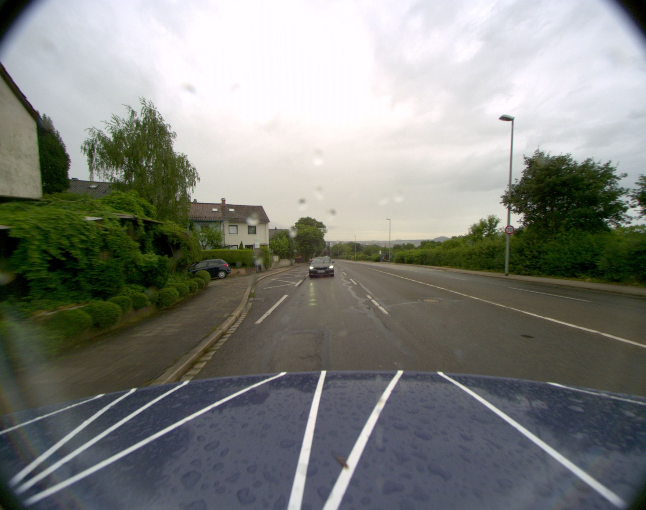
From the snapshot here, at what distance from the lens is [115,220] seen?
222 inches

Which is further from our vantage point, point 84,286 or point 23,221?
point 84,286

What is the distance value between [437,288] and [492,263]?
444 inches

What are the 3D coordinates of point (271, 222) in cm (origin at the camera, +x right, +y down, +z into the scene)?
(-761, -509, 3270)

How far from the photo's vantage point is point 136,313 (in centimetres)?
528

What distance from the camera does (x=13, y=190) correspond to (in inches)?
320

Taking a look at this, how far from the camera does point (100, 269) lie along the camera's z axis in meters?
4.66

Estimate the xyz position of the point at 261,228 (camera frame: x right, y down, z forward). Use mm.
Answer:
(-9018, -4119, 32758)

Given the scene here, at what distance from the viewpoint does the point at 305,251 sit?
171 ft

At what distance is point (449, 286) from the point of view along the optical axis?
1139cm

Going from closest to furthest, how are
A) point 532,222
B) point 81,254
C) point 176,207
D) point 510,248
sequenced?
point 81,254, point 532,222, point 510,248, point 176,207

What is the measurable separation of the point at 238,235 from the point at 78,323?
94.8 ft

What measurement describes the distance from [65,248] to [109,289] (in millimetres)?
1041

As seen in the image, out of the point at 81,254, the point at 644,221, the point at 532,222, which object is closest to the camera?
the point at 81,254

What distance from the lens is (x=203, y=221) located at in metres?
29.5

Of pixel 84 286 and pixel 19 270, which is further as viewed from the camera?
pixel 84 286

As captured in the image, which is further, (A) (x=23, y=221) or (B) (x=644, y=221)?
(B) (x=644, y=221)

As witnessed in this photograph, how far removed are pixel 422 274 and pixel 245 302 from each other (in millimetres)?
15255

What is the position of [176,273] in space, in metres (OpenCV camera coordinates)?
(-5.75, 0.63, 8.84)

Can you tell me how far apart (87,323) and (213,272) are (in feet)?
38.6

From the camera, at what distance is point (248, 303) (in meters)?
8.47

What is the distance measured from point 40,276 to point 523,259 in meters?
21.8

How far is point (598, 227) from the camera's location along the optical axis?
12550 mm
